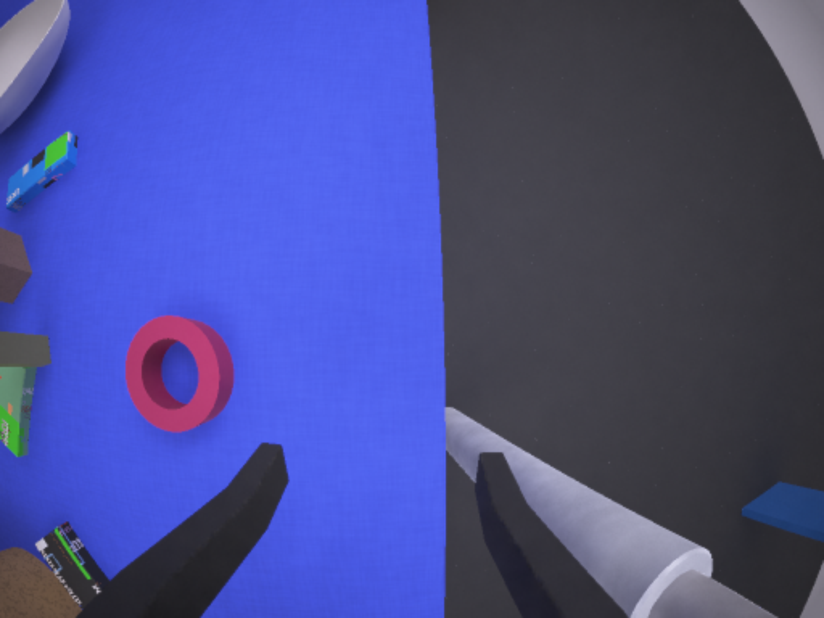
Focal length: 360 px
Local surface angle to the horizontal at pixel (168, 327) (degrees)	0 deg
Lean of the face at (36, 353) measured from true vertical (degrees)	0 deg
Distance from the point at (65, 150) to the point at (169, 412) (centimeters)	18.8 centimeters
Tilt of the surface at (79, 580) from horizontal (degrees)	1 deg
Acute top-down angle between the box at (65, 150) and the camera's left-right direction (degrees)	22 deg
